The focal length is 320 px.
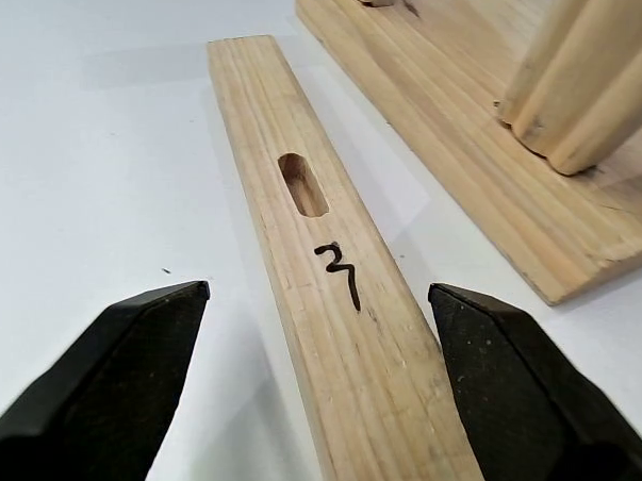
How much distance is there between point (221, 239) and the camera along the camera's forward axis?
0.137m

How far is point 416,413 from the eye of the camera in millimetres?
81

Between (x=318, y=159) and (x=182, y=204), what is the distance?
0.064 meters

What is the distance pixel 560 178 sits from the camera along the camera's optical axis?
128mm

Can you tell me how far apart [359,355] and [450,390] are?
26 millimetres

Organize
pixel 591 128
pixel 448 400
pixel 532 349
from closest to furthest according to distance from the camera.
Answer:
pixel 532 349 < pixel 448 400 < pixel 591 128

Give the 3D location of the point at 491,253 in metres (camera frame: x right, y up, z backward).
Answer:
(0.072, -0.006, -0.135)

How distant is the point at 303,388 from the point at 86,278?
0.093 meters

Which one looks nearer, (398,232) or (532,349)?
(532,349)

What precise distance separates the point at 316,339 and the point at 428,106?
13.0cm

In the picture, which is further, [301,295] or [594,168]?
[594,168]

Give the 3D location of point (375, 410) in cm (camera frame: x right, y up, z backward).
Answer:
(1.4, -4.4, -8.1)

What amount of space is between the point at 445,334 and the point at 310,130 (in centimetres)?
9.7

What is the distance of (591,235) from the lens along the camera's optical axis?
112mm

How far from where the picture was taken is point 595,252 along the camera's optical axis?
0.108 metres

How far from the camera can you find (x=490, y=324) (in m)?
0.066

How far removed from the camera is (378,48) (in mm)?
191

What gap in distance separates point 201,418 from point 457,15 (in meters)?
0.261

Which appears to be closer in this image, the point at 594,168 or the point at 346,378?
the point at 346,378

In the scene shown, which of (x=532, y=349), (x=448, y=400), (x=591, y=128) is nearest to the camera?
(x=532, y=349)

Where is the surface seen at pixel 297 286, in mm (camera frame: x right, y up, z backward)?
(-7, -15, -100)

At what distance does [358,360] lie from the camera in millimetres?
88

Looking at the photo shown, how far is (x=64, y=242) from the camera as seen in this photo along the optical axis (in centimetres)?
13.0
